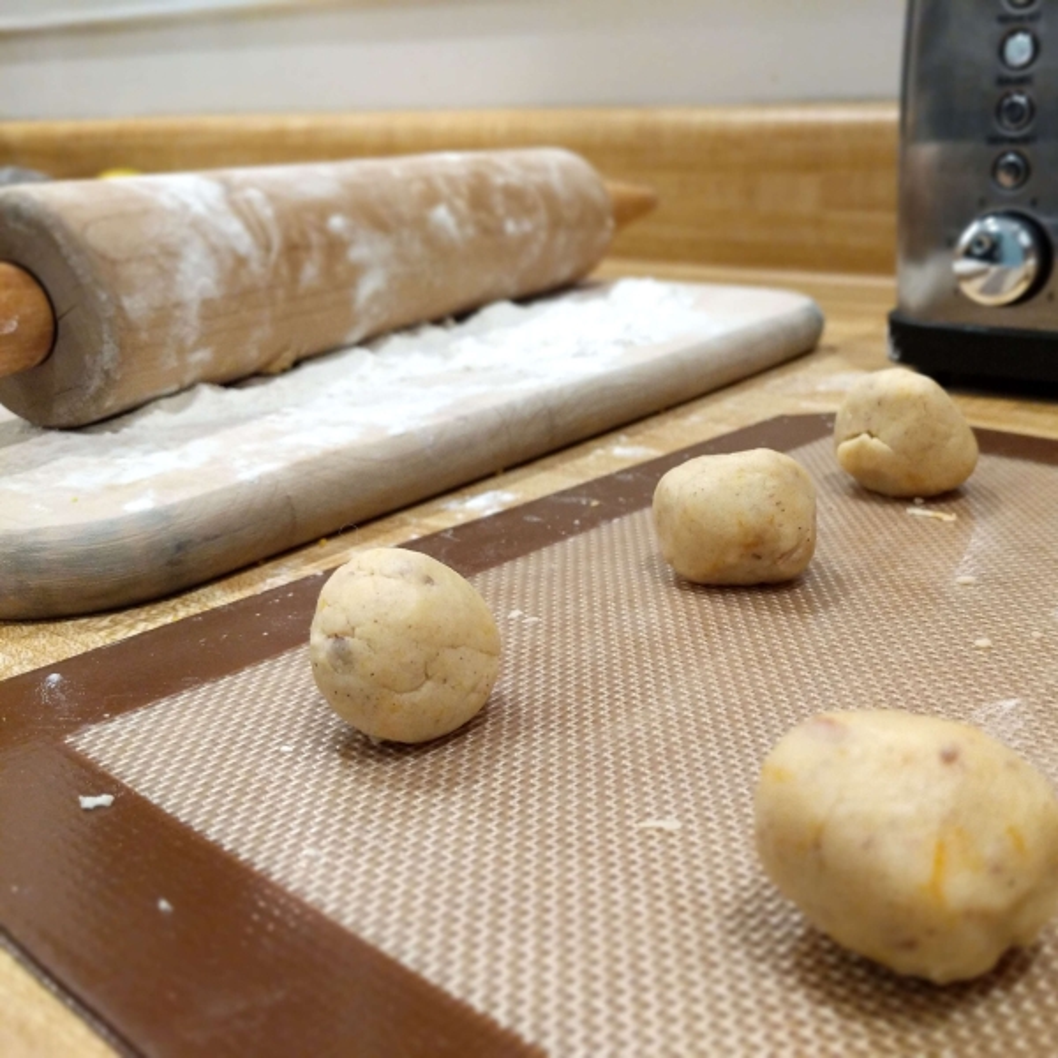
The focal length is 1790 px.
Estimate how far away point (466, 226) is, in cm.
60.8
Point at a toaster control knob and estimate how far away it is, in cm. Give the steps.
Location: (1000, 260)
Edges: (963, 291), (1037, 228)
Size in the image = sqrt((1037 - 963)**2 + (291 - 228)**2) = 97 px
Actual size ~ 2.9 cm
Distance from the camera = focal length * actual size / size in the image = 1790 * 2.9 / 97 = 53.5 cm
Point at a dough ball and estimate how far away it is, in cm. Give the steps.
Location: (402, 646)
Edges: (341, 566), (462, 723)
Size in the image = sqrt((462 - 341)**2 + (723 - 566)**2) = 198 px
Actual size ~ 4.1 cm
Distance from the camera = focal length * actual size / size in the image = 1790 * 4.1 / 198 = 37.1 cm
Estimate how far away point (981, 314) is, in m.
0.55
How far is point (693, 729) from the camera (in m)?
0.37
